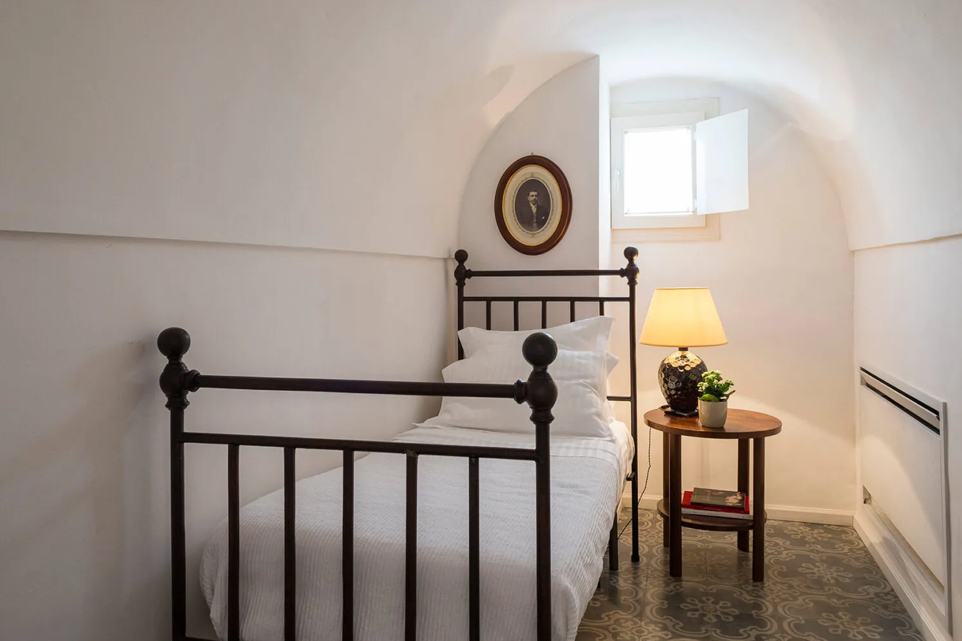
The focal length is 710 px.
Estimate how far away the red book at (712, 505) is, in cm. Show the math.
Opposite edges: (682, 499), (750, 506)
True size ≈ 30.1 cm
Size in pixels = √((750 - 682)² + (506 - 499)²) = 68 px
Depth = focal length × true size / size in pixels = 710 × 30.1 / 68 = 314.3 cm
